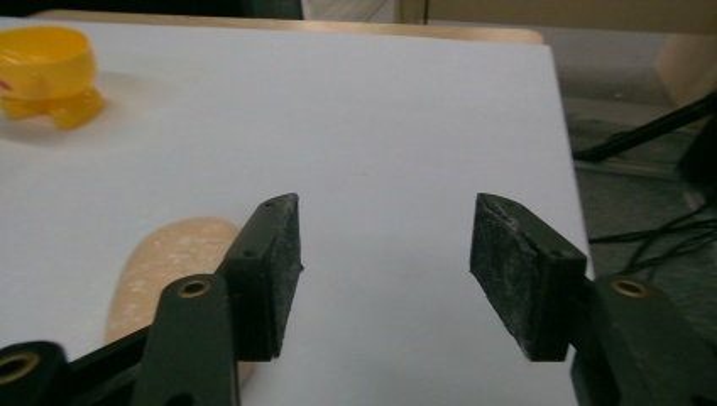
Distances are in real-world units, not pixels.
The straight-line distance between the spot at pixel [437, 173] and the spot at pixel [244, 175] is 11.9 cm.
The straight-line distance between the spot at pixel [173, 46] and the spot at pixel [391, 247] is 37.8 cm.
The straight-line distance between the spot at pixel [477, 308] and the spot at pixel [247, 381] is 9.7 cm.
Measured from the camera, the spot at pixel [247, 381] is 14.0 cm away.
